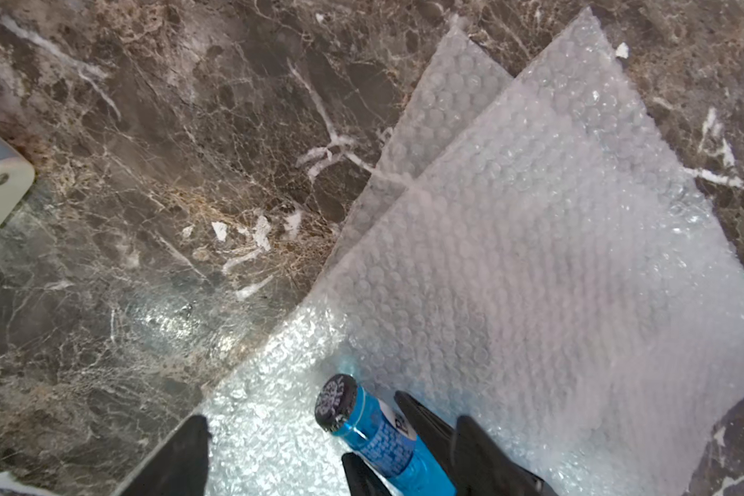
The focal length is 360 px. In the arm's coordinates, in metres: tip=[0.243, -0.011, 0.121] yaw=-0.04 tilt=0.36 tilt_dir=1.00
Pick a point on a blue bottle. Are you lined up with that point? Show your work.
Blue bottle: pixel (355, 417)
Going straight down, the gripper lands at: (292, 295)
Gap right in the image: about 0.027 m
Gap up in the image: about -0.047 m
Image right, in the arm's axes = (cos(yaw), sin(yaw)) = (cos(-0.04), sin(-0.04)) = (0.999, -0.040)
Image up, in the arm's axes = (-sin(yaw), cos(yaw)) = (0.040, 0.999)
Move = gap right * image right + gap up * image up = 0.027 * (0.999, -0.040) + (-0.047) * (0.040, 0.999) = (0.025, -0.048) m
New position = tip + move = (0.243, -0.011) + (0.025, -0.048) = (0.268, -0.059) m
Distance to move = sqrt(0.025^2 + (-0.048)^2) = 0.054 m
Lined up (within 0.02 m)? 0.054 >= 0.02, so no
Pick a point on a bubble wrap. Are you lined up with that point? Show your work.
Bubble wrap: pixel (539, 293)
Going straight down, the gripper lands at: (292, 295)
Gap right in the image: about 0.159 m
Gap up in the image: about -0.009 m
Image right, in the arm's axes = (cos(yaw), sin(yaw)) = (cos(-0.04), sin(-0.04)) = (0.999, -0.040)
Image up, in the arm's axes = (-sin(yaw), cos(yaw)) = (0.040, 0.999)
Move = gap right * image right + gap up * image up = 0.159 * (0.999, -0.040) + (-0.009) * (0.040, 0.999) = (0.158, -0.015) m
New position = tip + move = (0.243, -0.011) + (0.158, -0.015) = (0.401, -0.026) m
Distance to move = sqrt(0.158^2 + (-0.015)^2) = 0.159 m
Lined up (within 0.02 m)? 0.159 >= 0.02, so no
